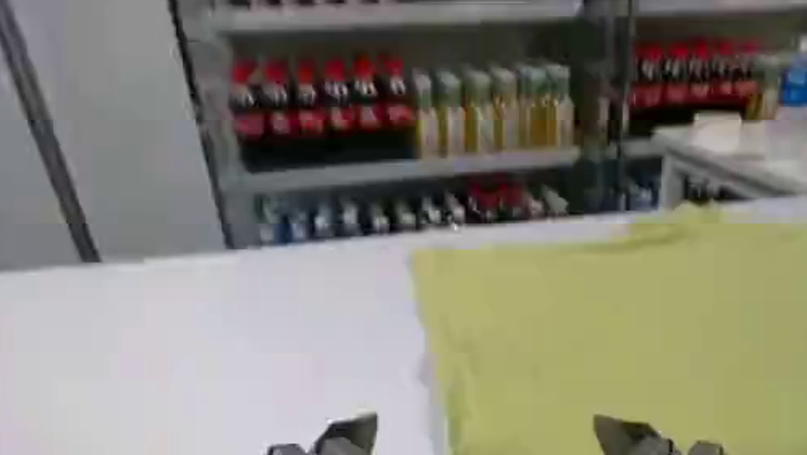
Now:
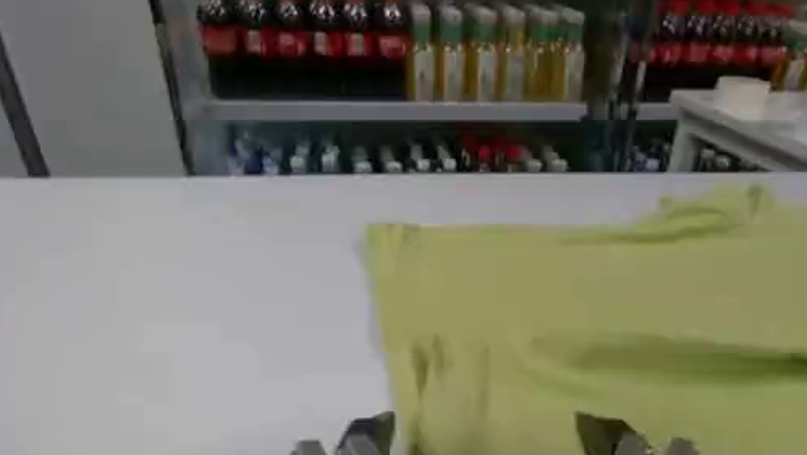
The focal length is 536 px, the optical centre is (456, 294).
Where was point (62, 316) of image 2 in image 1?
[180, 366]
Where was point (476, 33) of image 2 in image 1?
[473, 95]
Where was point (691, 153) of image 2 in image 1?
[678, 183]
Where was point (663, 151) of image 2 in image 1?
[653, 182]
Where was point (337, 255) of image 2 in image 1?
[378, 303]
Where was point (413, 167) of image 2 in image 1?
[425, 218]
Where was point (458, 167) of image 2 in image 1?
[467, 214]
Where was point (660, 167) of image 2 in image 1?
[652, 198]
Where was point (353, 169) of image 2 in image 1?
[371, 224]
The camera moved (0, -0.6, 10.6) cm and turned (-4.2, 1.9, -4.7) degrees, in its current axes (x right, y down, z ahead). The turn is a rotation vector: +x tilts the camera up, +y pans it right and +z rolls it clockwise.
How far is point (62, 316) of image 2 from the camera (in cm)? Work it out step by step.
Match in image 1: (180, 366)
Lens distortion: small
Without the rotation = (180, 366) rotated by (4.2, -1.9, 4.7) degrees = (155, 303)
Shift in x = 155 - 62 = 93 px
Pixels from centre = 155 - 456 = -301 px
Depth = (focal length * move right - pixels from centre * move ahead) / shift = (536 * 0 - (-301) * 10.6) / 93 = (0 - (-3190.6)) / 93 = 3190.6 / 93 = 34.3 cm
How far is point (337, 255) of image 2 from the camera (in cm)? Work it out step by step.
Match in image 1: (378, 303)
Lens distortion: small
Without the rotation = (378, 303) rotated by (4.2, -1.9, 4.7) degrees = (361, 256)
Shift in x = 361 - 337 = 24 px
Pixels from centre = 361 - 456 = -95 px
Depth = (focal length * move right - pixels from centre * move ahead) / shift = (536 * 0 - (-95) * 10.6) / 24 = (0 - (-1007)) / 24 = 1007 / 24 = 42.0 cm
